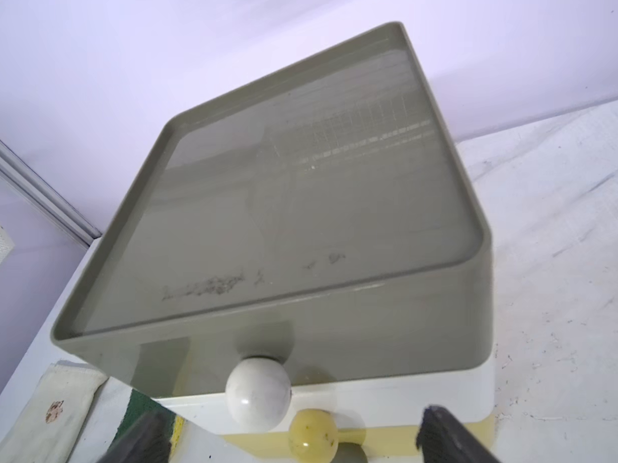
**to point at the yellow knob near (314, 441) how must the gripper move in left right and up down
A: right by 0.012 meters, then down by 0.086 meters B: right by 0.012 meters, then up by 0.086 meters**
A: right by 0.012 meters, then down by 0.086 meters

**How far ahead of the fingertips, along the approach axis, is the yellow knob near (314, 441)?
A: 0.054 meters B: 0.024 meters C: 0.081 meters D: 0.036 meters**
A: 0.054 meters

